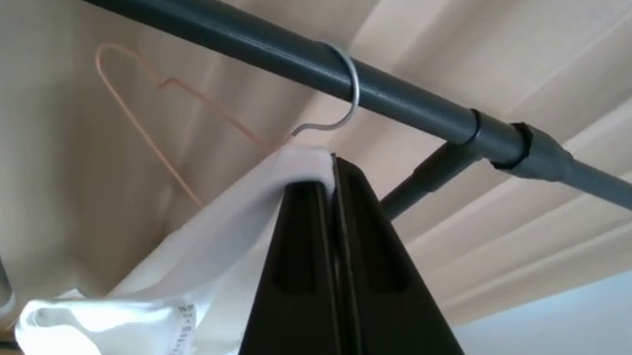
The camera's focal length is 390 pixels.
Compare the spot at pixel (386,31) with the spot at pixel (69,273): which one is closer to the camera?
=> the spot at pixel (386,31)
From where this photo was taken, how far away is the spot at pixel (190,162)? Roughly is fine.
=> Roughly 596 mm.
Estimate how far from the lens the spot at pixel (596,344) is. Roughly is fine.
=> Roughly 973 mm.
What's the 3D distance the spot at pixel (596,344) to the spot at pixel (190,162)? Roughly is fine.
=> Looks like 1054 mm.
Estimate the distance that separates the spot at pixel (386,31) and the spot at pixel (278,41). Roughly is fine.
=> Roughly 265 mm in a straight line.
